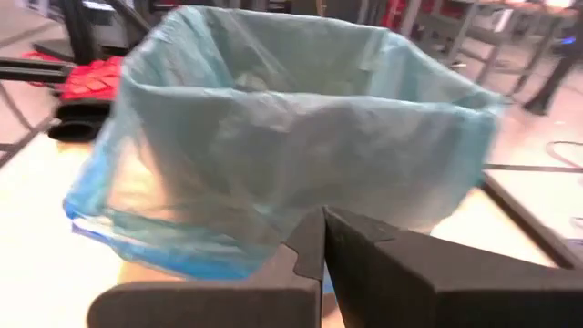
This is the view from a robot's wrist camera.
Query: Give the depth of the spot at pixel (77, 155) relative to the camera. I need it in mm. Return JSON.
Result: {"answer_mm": 435}
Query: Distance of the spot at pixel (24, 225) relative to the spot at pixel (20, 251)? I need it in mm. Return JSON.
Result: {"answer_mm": 37}
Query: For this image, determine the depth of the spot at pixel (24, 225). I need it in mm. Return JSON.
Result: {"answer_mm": 325}
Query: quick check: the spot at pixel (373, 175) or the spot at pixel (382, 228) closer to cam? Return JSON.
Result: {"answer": "spot at pixel (382, 228)"}
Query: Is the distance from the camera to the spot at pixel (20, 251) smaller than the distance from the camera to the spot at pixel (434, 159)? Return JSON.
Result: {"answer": false}
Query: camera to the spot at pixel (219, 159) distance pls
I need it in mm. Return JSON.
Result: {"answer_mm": 134}
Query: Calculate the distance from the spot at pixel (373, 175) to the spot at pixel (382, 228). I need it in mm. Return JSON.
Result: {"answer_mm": 70}
